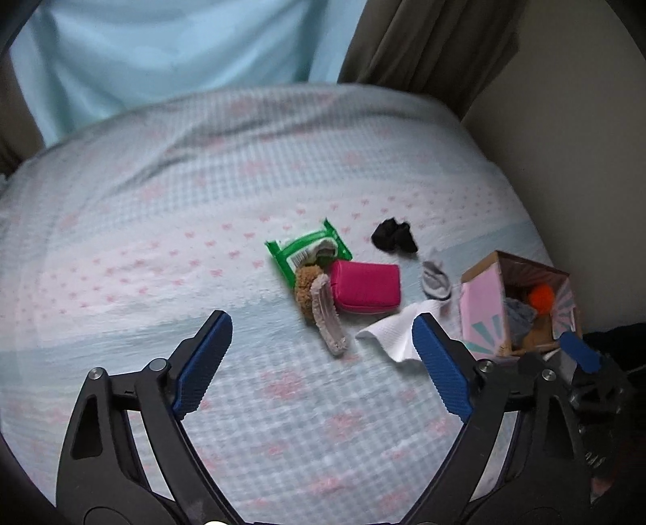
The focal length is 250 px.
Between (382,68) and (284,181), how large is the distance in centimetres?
56.5

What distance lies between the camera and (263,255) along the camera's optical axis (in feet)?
1.206

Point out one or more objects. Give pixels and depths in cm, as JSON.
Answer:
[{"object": "light blue checked sheet", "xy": [161, 226], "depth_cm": 34.7}, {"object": "white tissue", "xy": [400, 332], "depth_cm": 34.0}, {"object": "grey sock", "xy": [436, 280], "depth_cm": 39.2}, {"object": "pink pouch", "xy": [366, 286], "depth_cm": 34.2}, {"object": "pink cardboard box", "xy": [483, 311], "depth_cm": 34.1}, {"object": "black sock", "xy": [395, 235], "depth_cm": 41.4}]

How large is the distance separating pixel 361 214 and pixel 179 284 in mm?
327

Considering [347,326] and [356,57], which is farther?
[356,57]

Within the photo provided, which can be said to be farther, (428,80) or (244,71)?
(428,80)

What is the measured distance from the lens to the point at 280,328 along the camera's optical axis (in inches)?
12.74

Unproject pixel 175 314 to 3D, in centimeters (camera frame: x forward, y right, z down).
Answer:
(29.4, -20.3, 8.5)

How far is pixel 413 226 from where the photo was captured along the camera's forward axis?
0.458 metres

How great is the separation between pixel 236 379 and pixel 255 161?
0.378m

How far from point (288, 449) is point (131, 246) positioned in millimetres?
383

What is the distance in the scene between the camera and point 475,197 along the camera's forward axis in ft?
1.802

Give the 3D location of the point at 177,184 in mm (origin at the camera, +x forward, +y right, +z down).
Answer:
(388, -263, -124)

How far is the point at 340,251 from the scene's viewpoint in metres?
0.366

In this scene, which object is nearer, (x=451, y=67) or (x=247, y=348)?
(x=247, y=348)

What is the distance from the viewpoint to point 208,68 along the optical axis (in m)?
0.548

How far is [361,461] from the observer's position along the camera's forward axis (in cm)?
25.1

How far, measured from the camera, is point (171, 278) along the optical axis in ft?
1.035
